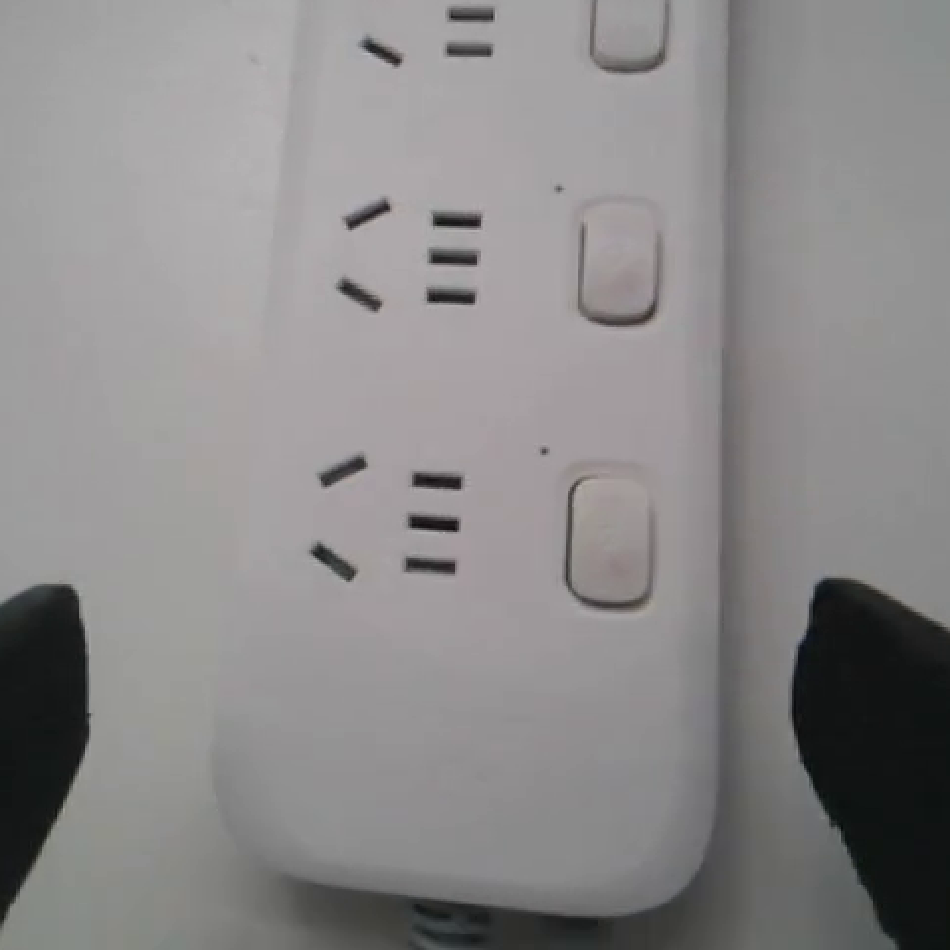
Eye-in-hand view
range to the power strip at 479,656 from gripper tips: 1.6 cm
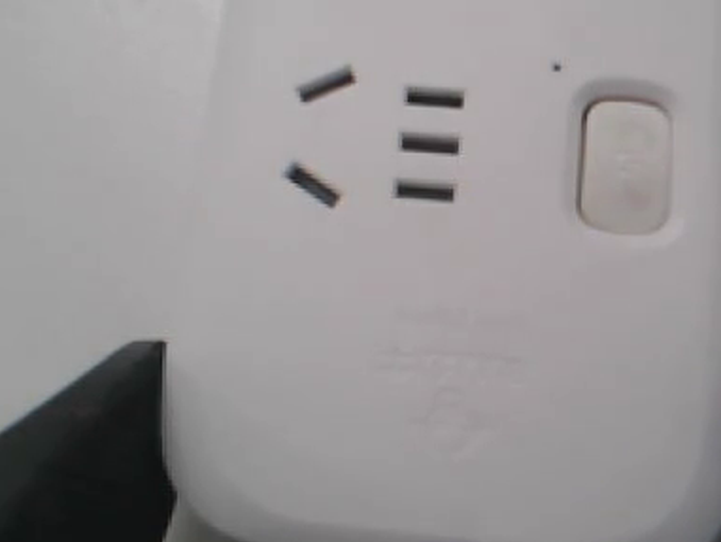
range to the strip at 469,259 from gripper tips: 2.5 cm
